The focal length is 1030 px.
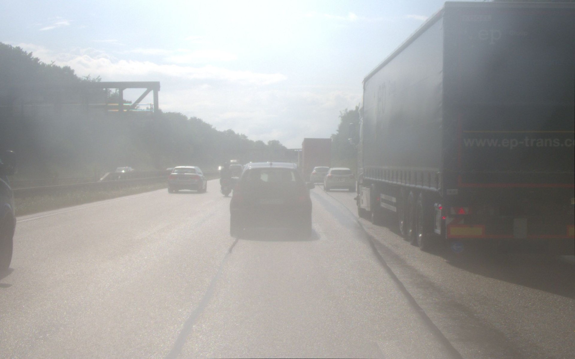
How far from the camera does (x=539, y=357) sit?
821 centimetres

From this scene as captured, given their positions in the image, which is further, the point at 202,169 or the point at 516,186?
the point at 202,169

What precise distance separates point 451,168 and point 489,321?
5.65 metres

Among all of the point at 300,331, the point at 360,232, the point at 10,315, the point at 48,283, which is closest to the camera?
the point at 300,331

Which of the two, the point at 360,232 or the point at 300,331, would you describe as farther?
the point at 360,232

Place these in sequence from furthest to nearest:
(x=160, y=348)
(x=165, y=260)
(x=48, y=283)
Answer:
1. (x=165, y=260)
2. (x=48, y=283)
3. (x=160, y=348)

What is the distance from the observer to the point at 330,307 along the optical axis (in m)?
10.8

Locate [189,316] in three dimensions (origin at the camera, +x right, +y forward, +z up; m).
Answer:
(-0.97, 10.28, -1.41)

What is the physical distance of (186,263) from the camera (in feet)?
51.3

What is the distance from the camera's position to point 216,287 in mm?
12751

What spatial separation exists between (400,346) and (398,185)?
17398 millimetres

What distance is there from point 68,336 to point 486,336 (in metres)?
3.71

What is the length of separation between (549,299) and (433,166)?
5993mm

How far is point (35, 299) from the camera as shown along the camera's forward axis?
1155cm

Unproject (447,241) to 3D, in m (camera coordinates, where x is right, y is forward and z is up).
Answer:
(2.38, 15.13, -0.97)

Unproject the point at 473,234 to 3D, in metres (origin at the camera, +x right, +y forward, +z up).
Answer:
(2.76, 15.09, -0.86)

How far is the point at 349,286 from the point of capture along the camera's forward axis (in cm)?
1265

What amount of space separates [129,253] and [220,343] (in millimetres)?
8817

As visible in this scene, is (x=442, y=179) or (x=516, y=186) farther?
(x=442, y=179)

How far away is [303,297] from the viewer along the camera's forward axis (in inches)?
461

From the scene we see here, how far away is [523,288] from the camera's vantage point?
12642 millimetres

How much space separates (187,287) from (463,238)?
4.66 m

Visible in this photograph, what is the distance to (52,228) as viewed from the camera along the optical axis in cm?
2365
